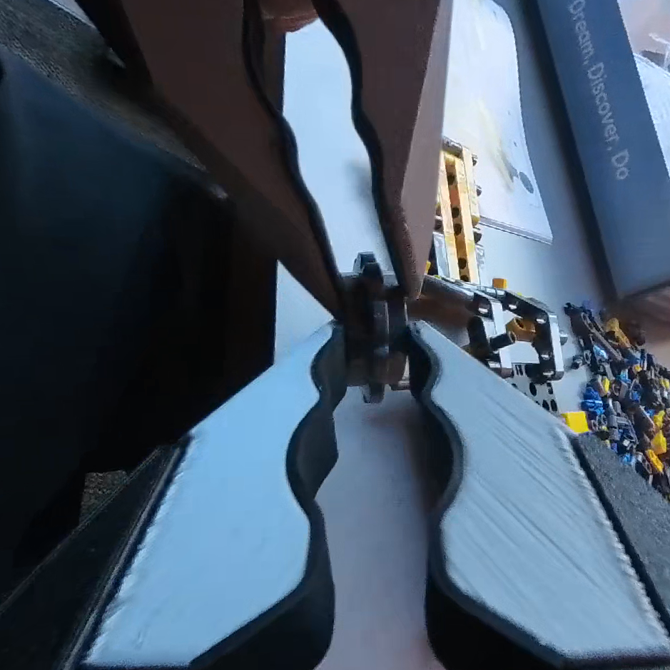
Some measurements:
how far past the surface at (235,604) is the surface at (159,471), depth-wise 2.3 centimeters.
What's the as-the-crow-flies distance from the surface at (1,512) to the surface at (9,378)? 4.7 centimeters.
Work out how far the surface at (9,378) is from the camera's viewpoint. 21.8 centimeters.
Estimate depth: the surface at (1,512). 20.5 centimeters.
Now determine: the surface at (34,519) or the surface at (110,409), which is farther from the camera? The surface at (110,409).
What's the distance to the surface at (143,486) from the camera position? 8.7 centimeters.
